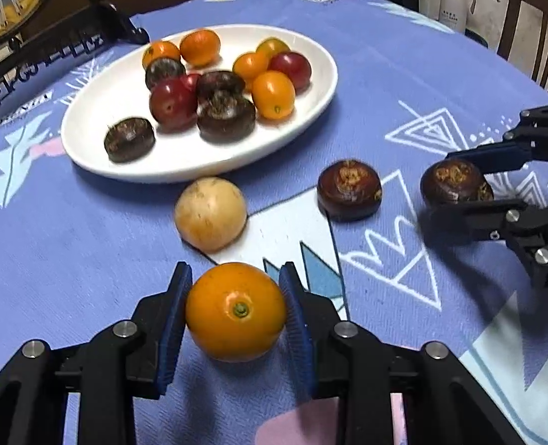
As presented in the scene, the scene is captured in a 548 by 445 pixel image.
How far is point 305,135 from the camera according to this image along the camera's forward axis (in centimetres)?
23.1

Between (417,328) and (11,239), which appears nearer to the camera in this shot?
(417,328)

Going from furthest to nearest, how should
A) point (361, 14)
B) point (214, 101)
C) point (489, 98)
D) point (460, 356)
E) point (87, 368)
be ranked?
point (361, 14), point (489, 98), point (214, 101), point (460, 356), point (87, 368)

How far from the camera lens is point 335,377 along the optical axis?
7.0 cm

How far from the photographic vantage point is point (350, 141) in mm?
225

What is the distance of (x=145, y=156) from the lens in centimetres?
22.1

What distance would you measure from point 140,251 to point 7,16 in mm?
432

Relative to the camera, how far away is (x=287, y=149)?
222mm

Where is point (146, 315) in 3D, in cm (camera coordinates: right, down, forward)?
(-3.8, 2.9, 8.5)

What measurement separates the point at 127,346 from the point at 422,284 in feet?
0.49

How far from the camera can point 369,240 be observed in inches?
6.94

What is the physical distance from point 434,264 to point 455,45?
334 millimetres

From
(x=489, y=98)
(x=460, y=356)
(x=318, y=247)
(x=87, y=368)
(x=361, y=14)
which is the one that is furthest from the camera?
(x=361, y=14)

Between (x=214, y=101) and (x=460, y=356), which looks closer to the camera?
(x=460, y=356)

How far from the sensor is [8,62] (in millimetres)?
281

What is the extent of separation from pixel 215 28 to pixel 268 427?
1.258 ft

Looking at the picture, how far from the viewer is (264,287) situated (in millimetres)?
99

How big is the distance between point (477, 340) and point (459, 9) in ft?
4.72

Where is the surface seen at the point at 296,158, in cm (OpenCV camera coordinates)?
(1.7, -4.5, 21.7)

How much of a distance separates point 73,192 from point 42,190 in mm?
44

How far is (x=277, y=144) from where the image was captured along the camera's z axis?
0.19 m

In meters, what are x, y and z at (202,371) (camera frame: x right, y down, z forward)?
(-0.033, 0.075, 0.137)

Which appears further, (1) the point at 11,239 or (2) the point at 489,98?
(2) the point at 489,98
